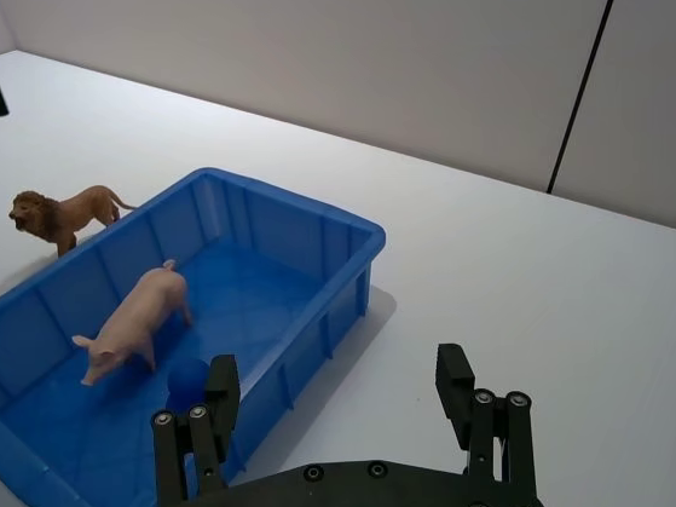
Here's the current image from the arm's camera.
small brown lion position in the image: column 58, row 214
